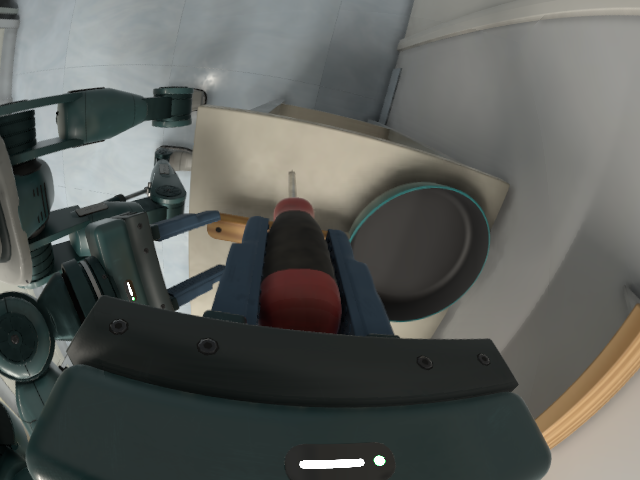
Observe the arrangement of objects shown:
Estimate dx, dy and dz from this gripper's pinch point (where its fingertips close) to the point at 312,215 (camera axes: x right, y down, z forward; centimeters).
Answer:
(0.9, -1.4, 1.3)

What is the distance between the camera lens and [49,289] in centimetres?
13.9

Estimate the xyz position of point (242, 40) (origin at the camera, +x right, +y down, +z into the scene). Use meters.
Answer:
(-0.291, -0.750, 0.898)

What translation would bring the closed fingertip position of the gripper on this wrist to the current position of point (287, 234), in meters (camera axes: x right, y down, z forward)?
(-0.001, -0.002, -0.028)

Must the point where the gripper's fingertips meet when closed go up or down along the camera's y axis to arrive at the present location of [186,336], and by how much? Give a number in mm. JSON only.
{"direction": "down", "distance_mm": 20}

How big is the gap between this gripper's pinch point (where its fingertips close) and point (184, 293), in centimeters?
16.1

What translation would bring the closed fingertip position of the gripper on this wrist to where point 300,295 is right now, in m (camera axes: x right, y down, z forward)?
(0.007, 0.018, -0.060)

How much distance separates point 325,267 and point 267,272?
2.1cm

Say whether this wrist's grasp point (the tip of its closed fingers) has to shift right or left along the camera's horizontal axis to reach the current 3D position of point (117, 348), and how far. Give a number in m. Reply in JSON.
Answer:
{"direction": "left", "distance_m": 0.028}

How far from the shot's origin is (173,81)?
943 mm

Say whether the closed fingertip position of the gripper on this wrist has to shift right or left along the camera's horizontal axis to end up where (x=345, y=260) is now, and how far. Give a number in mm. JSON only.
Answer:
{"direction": "right", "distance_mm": 24}

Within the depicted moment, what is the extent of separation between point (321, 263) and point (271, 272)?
19 millimetres

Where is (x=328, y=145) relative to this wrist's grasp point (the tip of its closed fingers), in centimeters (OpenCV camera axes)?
(2.3, -11.3, 18.6)

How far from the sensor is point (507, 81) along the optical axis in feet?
1.30

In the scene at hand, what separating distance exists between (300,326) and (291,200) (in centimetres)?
9.2

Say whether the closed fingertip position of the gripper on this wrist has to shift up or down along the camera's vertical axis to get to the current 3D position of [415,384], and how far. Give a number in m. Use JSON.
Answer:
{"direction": "down", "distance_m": 0.033}

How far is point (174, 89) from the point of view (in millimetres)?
547

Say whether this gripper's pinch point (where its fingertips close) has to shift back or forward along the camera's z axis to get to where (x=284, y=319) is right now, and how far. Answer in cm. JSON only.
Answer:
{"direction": "back", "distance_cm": 6.1}

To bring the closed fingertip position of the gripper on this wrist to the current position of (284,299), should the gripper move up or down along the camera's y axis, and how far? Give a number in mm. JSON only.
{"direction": "down", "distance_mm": 19}

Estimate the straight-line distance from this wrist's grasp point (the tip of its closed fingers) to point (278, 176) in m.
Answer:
0.22
